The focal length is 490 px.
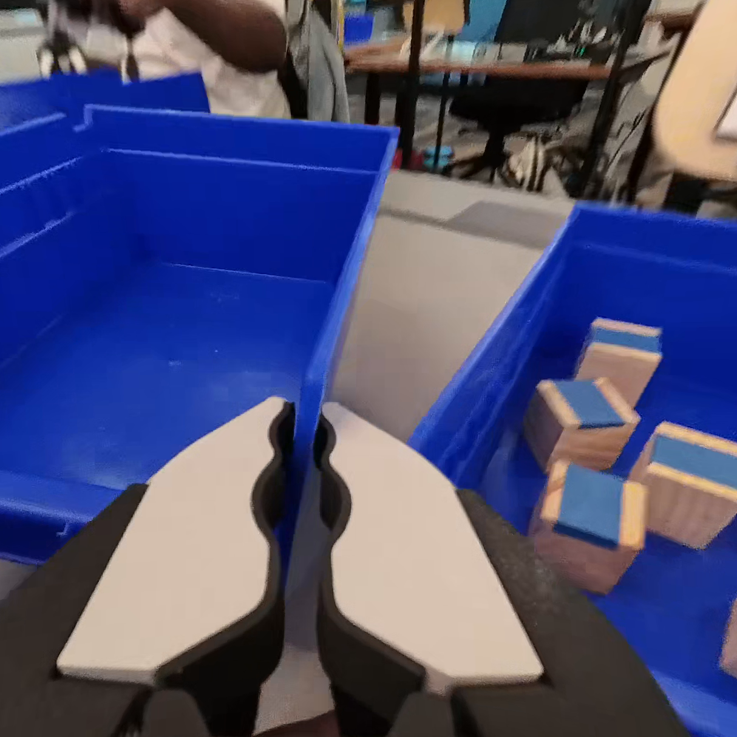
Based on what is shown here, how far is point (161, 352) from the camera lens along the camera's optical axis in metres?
0.281

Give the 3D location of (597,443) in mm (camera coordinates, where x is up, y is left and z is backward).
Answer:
(-45, -123, -285)

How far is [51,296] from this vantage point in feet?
0.953

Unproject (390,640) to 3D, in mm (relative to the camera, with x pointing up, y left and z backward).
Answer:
(-38, -3, -63)

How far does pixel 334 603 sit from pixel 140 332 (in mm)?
272

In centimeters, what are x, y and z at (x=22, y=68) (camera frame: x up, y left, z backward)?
(225.7, 268.4, -382.6)

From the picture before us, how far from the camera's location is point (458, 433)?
0.207 meters

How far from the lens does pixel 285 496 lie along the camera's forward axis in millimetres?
126

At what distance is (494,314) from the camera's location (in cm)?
46.2

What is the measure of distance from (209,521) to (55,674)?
0.107 feet

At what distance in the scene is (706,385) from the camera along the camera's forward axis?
376 millimetres

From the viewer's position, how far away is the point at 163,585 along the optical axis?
0.218ft

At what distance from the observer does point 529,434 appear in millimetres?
316

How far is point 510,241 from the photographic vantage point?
23.78 inches
